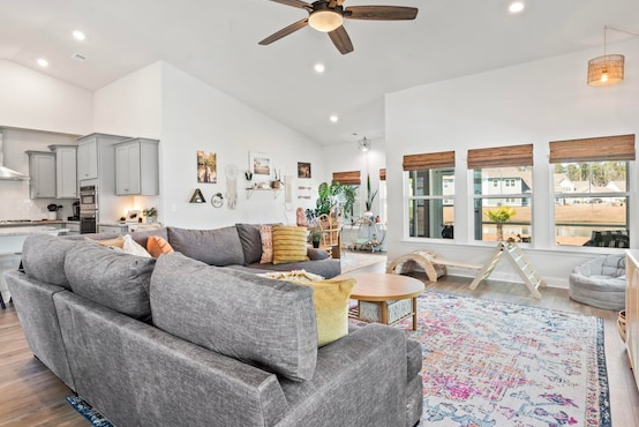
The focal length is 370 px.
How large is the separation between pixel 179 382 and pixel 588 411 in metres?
2.24

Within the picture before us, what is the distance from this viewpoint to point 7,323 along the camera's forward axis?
12.2ft

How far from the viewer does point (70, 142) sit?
7.50 meters

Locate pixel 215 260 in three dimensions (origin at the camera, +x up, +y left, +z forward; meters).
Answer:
(-0.51, 1.14, 4.10)

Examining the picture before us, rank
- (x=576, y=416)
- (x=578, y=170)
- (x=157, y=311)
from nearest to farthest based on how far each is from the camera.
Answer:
(x=157, y=311) → (x=576, y=416) → (x=578, y=170)

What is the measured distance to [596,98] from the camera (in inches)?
178

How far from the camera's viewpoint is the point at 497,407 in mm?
2168

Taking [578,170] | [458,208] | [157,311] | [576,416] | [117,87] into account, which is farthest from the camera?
[117,87]

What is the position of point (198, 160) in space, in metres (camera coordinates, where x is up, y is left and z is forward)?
(0.95, 2.16, 6.68)

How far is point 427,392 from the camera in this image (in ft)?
7.64

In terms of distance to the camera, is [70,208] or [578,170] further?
[70,208]

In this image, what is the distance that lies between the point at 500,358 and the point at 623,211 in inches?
127

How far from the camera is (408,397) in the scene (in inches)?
72.8

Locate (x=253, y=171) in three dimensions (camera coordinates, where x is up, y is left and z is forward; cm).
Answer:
(87, 136, 764)

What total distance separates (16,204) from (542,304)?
8.78m

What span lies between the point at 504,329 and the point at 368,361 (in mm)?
2500

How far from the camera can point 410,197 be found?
631 centimetres

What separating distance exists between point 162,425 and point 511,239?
16.3 ft

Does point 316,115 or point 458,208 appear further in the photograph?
point 316,115

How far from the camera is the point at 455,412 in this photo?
2121 millimetres

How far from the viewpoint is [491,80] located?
5252mm

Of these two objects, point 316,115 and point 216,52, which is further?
point 316,115

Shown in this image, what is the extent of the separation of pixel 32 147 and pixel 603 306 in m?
9.33
